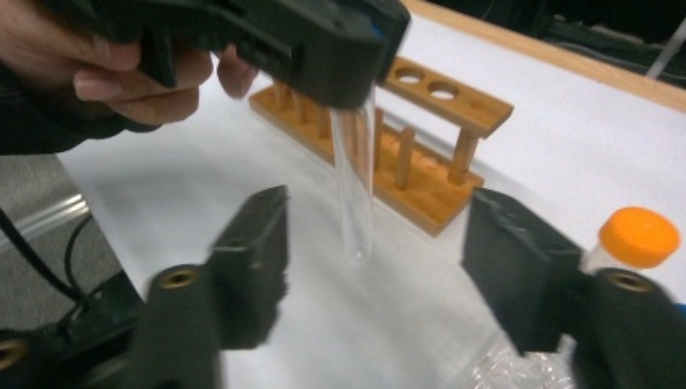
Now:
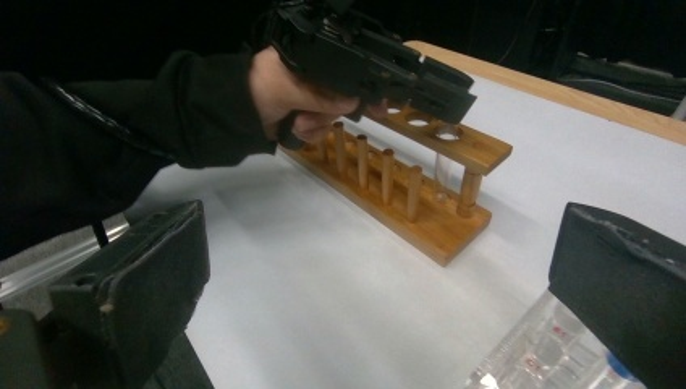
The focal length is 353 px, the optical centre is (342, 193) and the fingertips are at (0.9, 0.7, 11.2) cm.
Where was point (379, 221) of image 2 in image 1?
[366, 189]
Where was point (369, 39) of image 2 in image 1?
out of view
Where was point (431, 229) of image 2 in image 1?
[421, 197]
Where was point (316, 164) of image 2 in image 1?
[295, 127]
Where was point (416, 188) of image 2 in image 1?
[407, 153]
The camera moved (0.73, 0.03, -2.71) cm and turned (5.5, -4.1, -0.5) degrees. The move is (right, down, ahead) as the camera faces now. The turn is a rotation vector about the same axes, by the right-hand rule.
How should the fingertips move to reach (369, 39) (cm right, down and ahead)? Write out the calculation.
Match in image 1: out of view, so can't triangulate
Depth by eye ≈ 25.2 cm
Right of the camera = (x - centre x) × depth / focal length = (369 - 342) × 25.2 / 353 = 1.9 cm
Down from the camera = (y - centre y) × depth / focal length = (39 - 193) × 25.2 / 353 = -11.0 cm
Offset = (right, down, depth) - fingertips = (1.9, -11.0, 25.2) - (0.9, 0.7, 11.2) = (1.0, -11.7, 14.0) cm
Between the fingers? no
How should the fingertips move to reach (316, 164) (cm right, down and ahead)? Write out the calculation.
Match in image 1: (295, 127)
Lens distortion: small
With the camera's turn undone = (295, 127) rotated by (-5.5, 4.1, 0.5) degrees = (321, 162)
Shift in x = 321 - 316 = 5 px, too small to triangulate
Depth by eye ≈ 37.2 cm
Right of the camera = (x - centre x) × depth / focal length = (316 - 342) × 37.2 / 353 = -2.7 cm
Down from the camera = (y - centre y) × depth / focal length = (164 - 193) × 37.2 / 353 = -3.1 cm
Offset = (right, down, depth) - fingertips = (-2.7, -3.1, 37.2) - (0.9, 0.7, 11.2) = (-3.6, -3.8, 26.0) cm
Between the fingers? no
